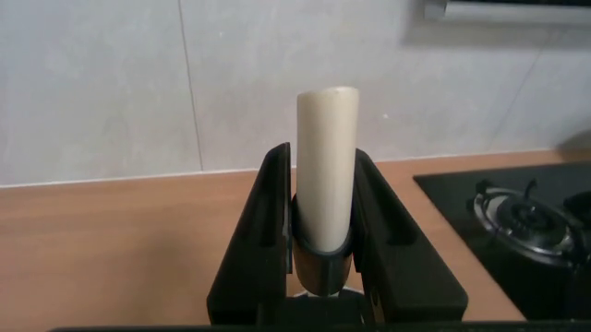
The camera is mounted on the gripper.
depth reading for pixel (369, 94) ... 0.599 m
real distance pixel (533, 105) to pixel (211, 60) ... 0.727 m
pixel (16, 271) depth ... 0.456 m
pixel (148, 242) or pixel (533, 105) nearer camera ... Pixel (148, 242)
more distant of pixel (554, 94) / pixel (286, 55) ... Pixel (554, 94)
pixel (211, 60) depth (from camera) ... 0.530 m
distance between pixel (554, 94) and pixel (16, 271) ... 1.099 m
